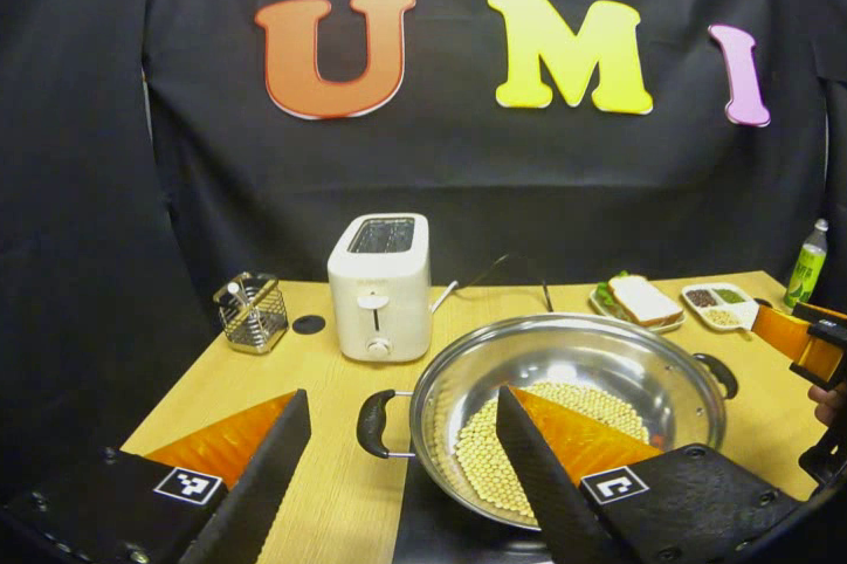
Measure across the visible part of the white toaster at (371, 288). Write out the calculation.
Physical size ~ 11.8 cm
Edges: (331, 291), (431, 285)
Size in the image = sqrt((431 - 331)**2 + (291 - 285)**2) = 100 px
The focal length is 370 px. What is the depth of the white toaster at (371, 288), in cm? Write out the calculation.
Distance = focal length * physical size / size in the image = 370 * 11.8 / 100 = 43.7 cm
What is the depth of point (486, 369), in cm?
31.6
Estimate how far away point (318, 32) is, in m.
0.604
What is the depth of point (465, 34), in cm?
60.7
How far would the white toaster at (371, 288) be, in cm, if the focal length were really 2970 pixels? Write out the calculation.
Distance = focal length * physical size / size in the image = 2970 * 11.8 / 100 = 350.5 cm
